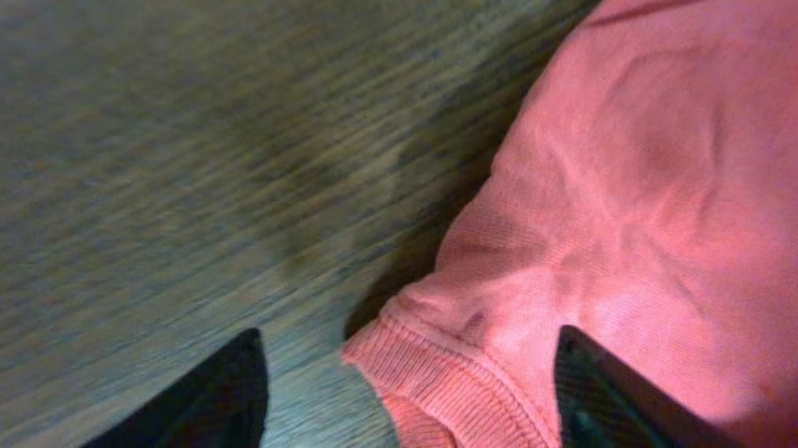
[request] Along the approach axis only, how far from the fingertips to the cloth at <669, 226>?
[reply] Something like 1.3 in.
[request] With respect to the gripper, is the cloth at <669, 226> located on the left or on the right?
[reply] right
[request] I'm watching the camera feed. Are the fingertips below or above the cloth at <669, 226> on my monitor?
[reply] The fingertips appear below the cloth at <669, 226> in the 2D image.
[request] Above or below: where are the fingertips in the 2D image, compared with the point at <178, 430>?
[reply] In the 2D image, the fingertips are above the point at <178, 430>.
